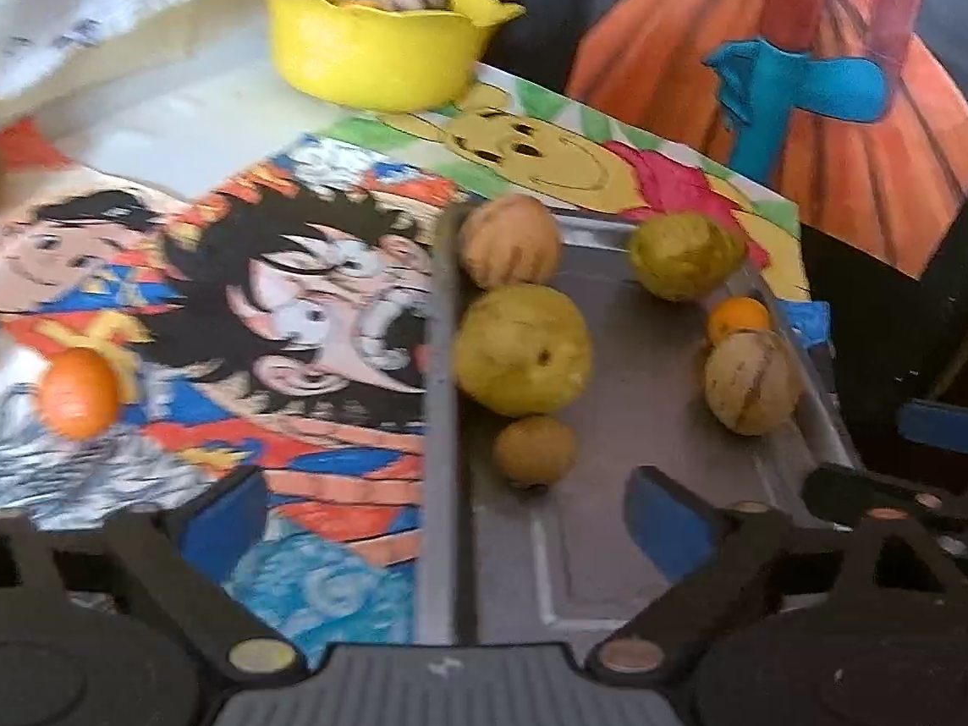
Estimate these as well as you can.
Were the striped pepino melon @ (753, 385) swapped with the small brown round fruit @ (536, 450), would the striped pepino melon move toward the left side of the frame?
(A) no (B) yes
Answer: (B)
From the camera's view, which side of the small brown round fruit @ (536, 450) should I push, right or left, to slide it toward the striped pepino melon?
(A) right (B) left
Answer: (B)
